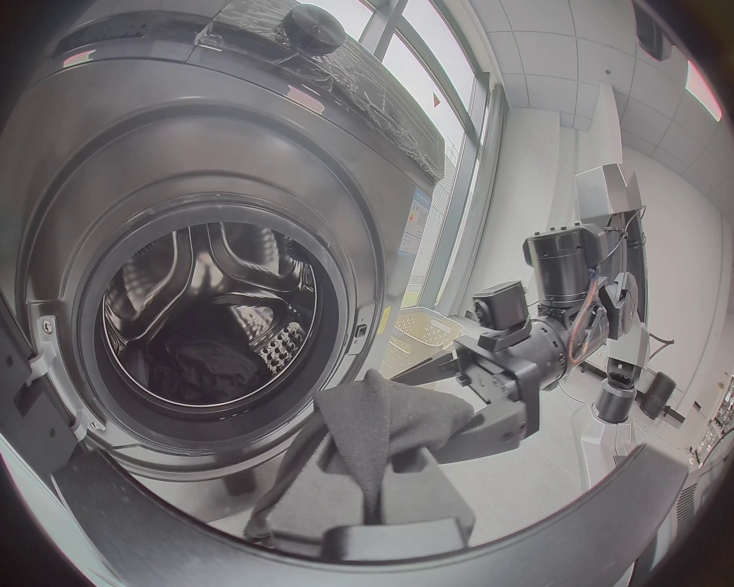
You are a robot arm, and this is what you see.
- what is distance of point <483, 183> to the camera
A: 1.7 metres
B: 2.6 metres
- A
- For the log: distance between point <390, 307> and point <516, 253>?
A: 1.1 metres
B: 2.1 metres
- B
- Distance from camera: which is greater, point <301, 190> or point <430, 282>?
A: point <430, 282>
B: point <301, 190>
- A
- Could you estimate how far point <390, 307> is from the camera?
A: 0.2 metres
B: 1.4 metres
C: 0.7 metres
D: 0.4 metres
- D
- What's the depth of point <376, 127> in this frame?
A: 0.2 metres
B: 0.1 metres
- A
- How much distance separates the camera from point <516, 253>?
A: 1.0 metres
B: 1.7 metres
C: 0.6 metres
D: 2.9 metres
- B
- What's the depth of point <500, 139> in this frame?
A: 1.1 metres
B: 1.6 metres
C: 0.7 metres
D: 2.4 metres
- B
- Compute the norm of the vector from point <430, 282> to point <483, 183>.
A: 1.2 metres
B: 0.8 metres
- A
